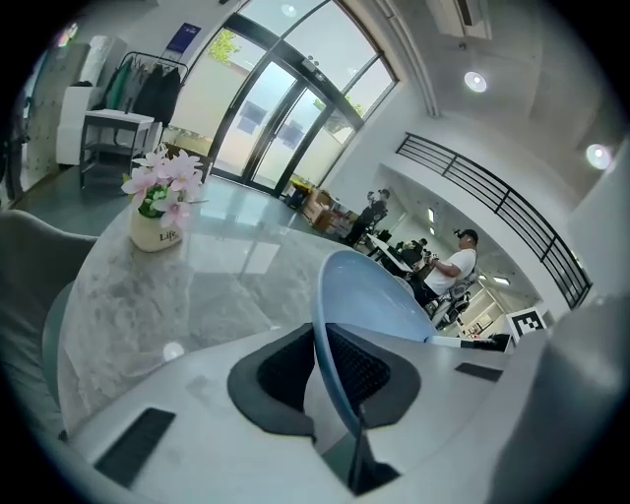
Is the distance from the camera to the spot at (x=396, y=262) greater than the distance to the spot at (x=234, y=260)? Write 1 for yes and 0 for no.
1
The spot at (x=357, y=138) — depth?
About 298cm
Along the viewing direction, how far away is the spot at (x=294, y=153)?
About 279cm
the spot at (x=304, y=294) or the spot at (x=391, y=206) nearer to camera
The spot at (x=304, y=294)
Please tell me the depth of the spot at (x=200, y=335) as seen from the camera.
About 18cm
